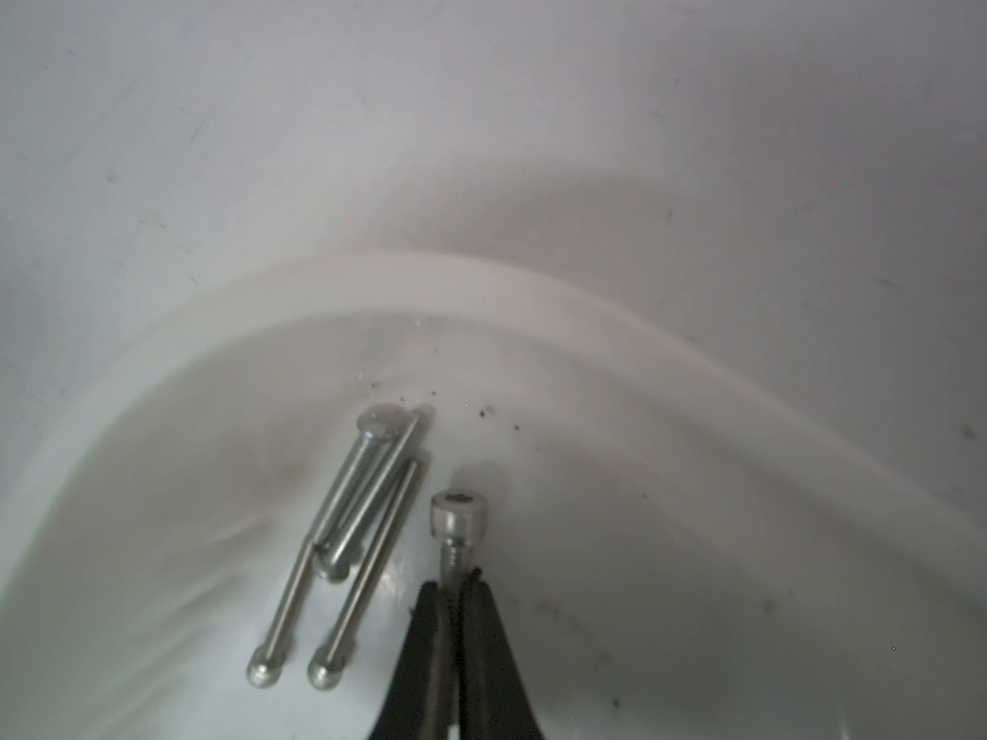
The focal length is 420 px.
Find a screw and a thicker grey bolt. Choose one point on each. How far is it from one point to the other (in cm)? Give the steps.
Screw: pixel (325, 671), depth ≈ 10.3 cm
Thicker grey bolt: pixel (333, 561), depth ≈ 10.2 cm
Difference in the image plane ≈ 2.6 cm
Depth difference = 10.3 - 10.2 = 0.1 cm
Straight-line distance = sqrt(difference in the image plane^2 + depth difference^2) = sqrt(2.6^2 + 0.1^2) = 2.6 cm
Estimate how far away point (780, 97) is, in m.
0.095
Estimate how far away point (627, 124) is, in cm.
10.0
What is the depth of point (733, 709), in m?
0.094
